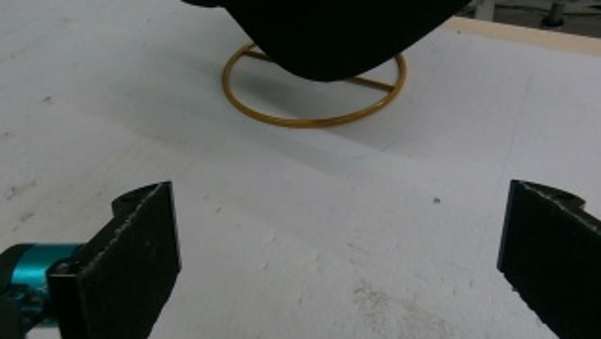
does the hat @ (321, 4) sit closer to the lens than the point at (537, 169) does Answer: yes
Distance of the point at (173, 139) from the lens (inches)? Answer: About 12.2 inches.
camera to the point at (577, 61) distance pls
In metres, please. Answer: Somewhere near 0.340 metres.
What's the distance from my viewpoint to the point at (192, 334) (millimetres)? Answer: Maybe 199 millimetres.
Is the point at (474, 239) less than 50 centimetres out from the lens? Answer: yes
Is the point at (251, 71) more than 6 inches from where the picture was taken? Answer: yes
